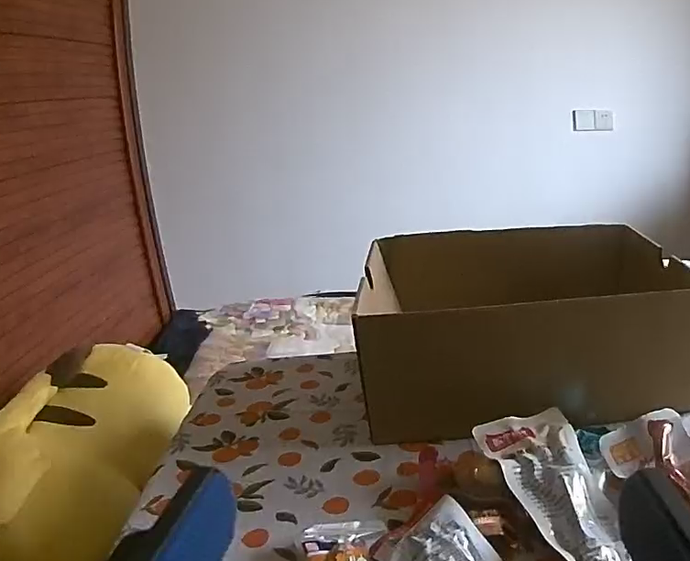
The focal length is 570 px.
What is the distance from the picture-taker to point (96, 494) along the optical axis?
597mm

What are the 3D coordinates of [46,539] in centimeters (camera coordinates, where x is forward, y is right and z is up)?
(52.6, -35.1, -27.9)

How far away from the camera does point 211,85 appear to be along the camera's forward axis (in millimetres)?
2151

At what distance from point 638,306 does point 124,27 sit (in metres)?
1.28

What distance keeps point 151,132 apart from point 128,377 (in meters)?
1.77

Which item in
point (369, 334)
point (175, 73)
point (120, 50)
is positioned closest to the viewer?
point (369, 334)

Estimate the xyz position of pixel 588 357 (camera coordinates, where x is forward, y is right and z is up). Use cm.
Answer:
(42.0, 19.5, -6.1)

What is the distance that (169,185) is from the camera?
7.529ft

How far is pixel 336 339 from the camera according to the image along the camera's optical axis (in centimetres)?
133.8

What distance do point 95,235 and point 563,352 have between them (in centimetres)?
97.0

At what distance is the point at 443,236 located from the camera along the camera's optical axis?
0.64 metres

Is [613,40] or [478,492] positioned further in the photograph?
[613,40]

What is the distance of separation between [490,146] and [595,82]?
511 millimetres

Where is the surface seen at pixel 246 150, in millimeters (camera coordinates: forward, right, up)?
(2224, -408, 524)

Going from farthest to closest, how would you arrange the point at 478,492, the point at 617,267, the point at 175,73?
the point at 175,73
the point at 617,267
the point at 478,492

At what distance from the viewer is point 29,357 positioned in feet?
2.68

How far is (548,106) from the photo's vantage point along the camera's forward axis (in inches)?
80.99

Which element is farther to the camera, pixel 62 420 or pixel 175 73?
pixel 175 73

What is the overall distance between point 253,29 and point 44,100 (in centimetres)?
135.3

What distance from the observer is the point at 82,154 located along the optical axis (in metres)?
1.04

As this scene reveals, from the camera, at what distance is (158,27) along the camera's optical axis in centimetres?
208.9

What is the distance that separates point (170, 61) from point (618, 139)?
185.7 centimetres

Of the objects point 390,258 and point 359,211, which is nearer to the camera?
point 390,258
